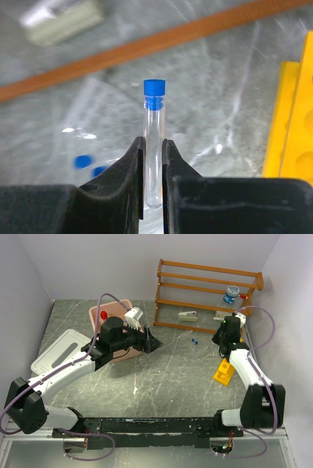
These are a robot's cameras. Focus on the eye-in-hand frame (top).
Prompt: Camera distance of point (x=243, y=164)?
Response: 0.264 metres

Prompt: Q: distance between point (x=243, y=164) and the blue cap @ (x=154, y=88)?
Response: 0.176 metres

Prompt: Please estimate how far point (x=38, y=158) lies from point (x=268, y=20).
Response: 0.360 metres

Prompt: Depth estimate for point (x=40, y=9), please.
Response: 0.312 metres

